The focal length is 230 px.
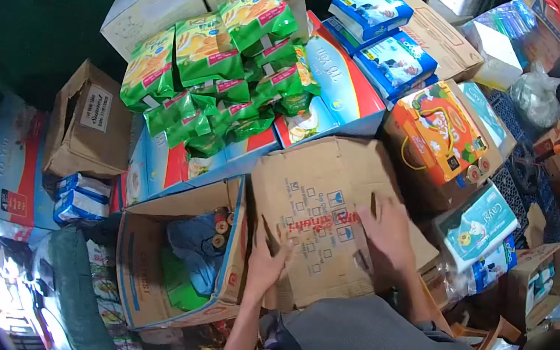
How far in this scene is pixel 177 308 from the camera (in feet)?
2.163

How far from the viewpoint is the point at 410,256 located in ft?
1.280

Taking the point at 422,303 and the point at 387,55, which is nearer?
the point at 422,303

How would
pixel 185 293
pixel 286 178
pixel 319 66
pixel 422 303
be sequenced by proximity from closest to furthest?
1. pixel 422 303
2. pixel 286 178
3. pixel 319 66
4. pixel 185 293

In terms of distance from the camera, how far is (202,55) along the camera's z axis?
316 millimetres

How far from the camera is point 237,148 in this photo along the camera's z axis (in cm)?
58.3

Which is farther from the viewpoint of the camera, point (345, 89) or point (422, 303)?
point (345, 89)

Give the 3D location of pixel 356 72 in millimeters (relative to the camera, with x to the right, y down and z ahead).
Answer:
(210, -288, 560)

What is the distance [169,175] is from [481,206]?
972mm

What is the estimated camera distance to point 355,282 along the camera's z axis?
446mm

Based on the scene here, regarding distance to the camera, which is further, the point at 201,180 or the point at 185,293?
the point at 185,293

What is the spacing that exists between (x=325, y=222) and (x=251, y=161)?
0.247 meters

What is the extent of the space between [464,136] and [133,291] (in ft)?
3.503

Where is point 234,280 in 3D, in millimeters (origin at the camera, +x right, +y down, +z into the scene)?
(-112, 249, 483)

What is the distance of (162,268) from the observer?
2.275 ft

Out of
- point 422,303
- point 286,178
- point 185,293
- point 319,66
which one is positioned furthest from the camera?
point 185,293

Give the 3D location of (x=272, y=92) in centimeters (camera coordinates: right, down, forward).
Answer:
(-1.6, -16.2, 42.8)

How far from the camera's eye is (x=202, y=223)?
0.816 meters

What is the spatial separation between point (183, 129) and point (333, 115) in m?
0.362

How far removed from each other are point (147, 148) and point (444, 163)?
0.865m

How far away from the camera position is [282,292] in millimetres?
476

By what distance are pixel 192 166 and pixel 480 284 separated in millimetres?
973

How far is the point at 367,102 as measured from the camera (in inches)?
21.08
